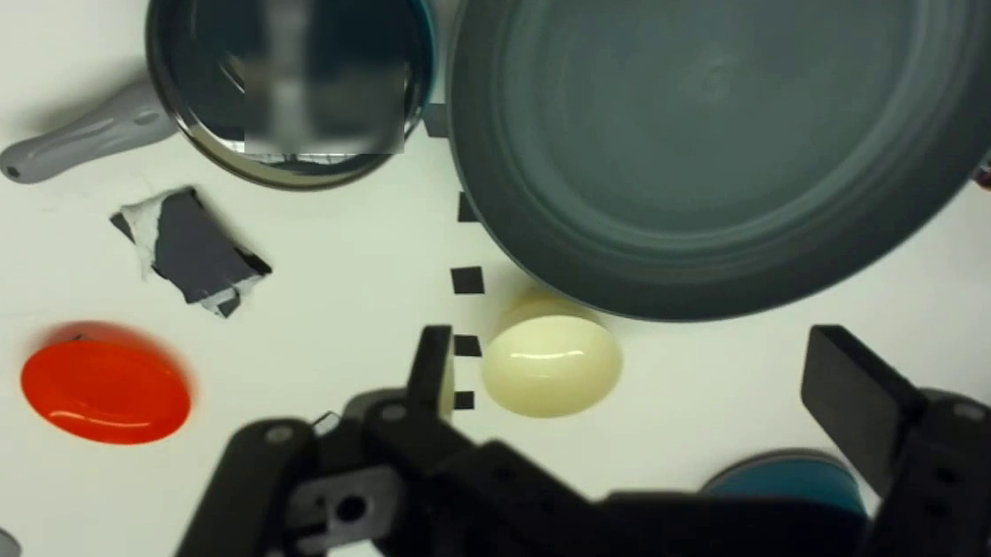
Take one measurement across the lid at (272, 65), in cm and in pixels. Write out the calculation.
Physical size ~ 11.7 cm
Endpoints: (149, 65), (434, 65)
Size in the image = 434 - 149 = 285 px
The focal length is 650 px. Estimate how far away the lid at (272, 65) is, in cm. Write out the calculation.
Distance from the camera = focal length * physical size / size in the image = 650 * 11.7 / 285 = 26.7 cm
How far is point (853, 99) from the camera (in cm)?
31.2
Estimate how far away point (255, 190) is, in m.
0.339
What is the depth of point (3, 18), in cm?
28.7
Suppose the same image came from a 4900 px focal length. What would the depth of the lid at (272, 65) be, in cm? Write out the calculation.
Distance from the camera = focal length * physical size / size in the image = 4900 * 11.7 / 285 = 201.2 cm
